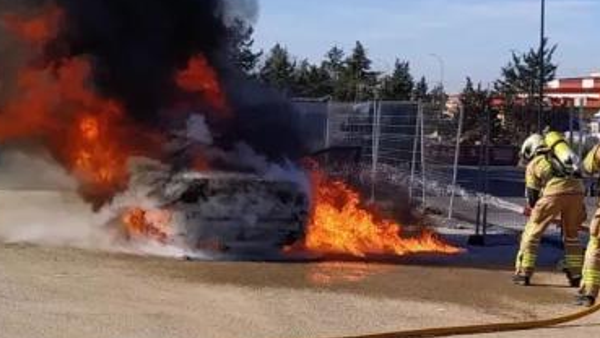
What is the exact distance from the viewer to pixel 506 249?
11890 millimetres

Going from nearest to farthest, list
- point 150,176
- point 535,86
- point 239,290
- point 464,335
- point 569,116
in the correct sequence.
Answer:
point 464,335
point 239,290
point 150,176
point 569,116
point 535,86

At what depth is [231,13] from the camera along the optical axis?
1500cm

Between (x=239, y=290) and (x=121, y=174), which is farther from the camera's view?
(x=121, y=174)

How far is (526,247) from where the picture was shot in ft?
30.1

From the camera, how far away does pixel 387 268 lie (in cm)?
997

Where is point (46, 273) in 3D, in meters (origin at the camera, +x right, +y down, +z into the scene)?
(-2.20, 0.91, 9.08)

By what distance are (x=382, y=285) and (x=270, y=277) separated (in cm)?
102

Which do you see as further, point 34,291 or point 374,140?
point 374,140

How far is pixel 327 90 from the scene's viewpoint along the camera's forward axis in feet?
114

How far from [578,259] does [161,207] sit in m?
4.15

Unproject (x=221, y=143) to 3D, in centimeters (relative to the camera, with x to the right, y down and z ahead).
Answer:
(-86, -28, 1141)

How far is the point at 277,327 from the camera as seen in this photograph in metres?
7.12

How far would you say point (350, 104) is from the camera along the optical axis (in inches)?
650

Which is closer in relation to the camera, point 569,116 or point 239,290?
point 239,290

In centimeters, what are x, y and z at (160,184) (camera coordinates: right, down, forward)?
(-142, 16, 1058)

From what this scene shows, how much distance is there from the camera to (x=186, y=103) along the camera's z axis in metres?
12.6

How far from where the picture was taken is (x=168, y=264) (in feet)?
32.4

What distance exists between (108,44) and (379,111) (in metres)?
4.43

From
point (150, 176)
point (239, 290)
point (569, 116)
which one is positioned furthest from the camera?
point (569, 116)

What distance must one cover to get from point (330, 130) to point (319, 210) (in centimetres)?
531

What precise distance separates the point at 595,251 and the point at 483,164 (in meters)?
6.41

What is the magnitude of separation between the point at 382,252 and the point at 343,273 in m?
1.73
